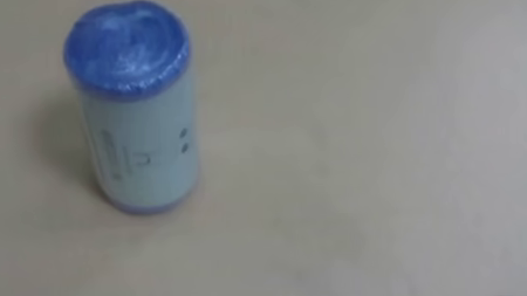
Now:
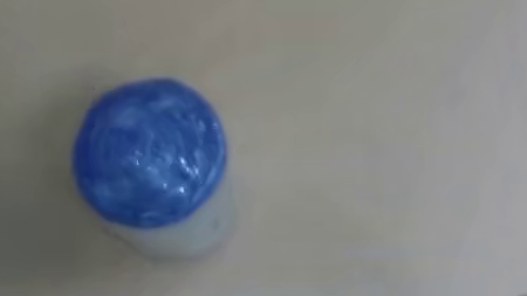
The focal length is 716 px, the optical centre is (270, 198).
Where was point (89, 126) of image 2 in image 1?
[79, 30]
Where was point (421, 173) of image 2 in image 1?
[362, 145]
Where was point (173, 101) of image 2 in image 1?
[149, 13]
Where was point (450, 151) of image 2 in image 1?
[386, 129]
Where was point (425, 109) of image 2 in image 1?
[362, 100]
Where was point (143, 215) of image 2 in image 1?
[119, 87]
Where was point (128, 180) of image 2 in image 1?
[110, 60]
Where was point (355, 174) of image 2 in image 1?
[306, 147]
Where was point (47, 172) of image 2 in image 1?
[33, 150]
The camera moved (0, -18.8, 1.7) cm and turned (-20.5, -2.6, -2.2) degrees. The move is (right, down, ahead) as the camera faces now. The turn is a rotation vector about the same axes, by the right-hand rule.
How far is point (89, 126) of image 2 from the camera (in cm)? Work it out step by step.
Match in image 1: (79, 30)
Lens distortion: small
Without the rotation = (79, 30) rotated by (20.5, 2.6, 2.2) degrees = (97, -284)
Disparity in y = -284 - 126 = -410 px
Pixels from centre = -284 - 198 = -482 px
Depth = (focal length * move down - pixels from centre * move ahead) / disparity = (716 * (-18.8) - (-482) * 1.7) / (-410) = (-13460.8 - (-819.4)) / (-410) = -12641.4 / (-410) = 30.8 cm
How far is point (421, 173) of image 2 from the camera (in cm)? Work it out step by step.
Match in image 1: (362, 145)
Lens distortion: small
Without the rotation = (362, 145) rotated by (20.5, 2.6, 2.2) degrees = (414, -128)
Disparity in y = -128 - 173 = -301 px
Pixels from centre = -128 - 198 = -326 px
Depth = (focal length * move down - pixels from centre * move ahead) / disparity = (716 * (-18.8) - (-326) * 1.7) / (-301) = (-13460.8 - (-554.2)) / (-301) = -12906.6 / (-301) = 42.9 cm
